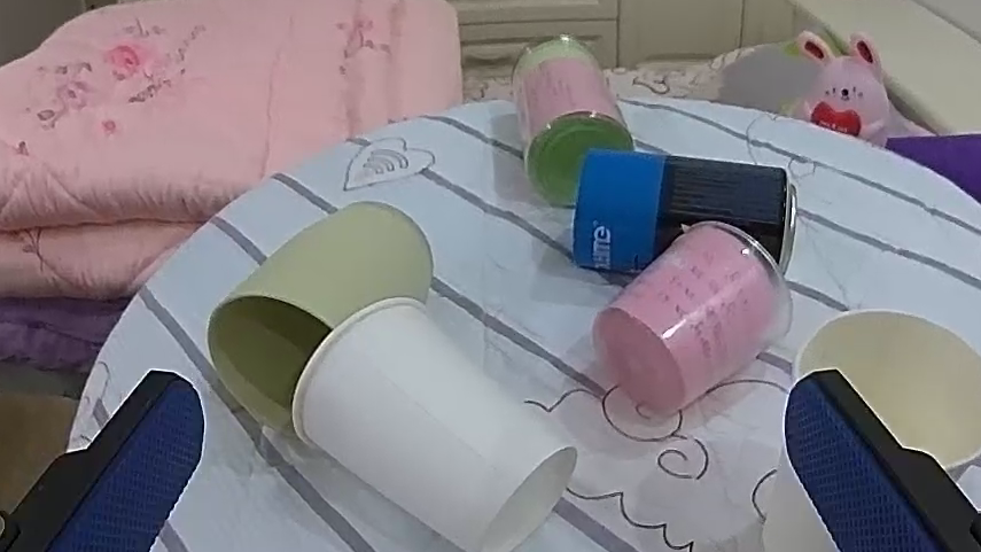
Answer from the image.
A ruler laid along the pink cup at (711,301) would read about 8.4 cm.
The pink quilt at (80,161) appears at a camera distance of 83.0 cm.
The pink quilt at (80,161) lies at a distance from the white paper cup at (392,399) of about 79.6 cm.
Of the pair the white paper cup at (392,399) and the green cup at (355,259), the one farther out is the green cup.
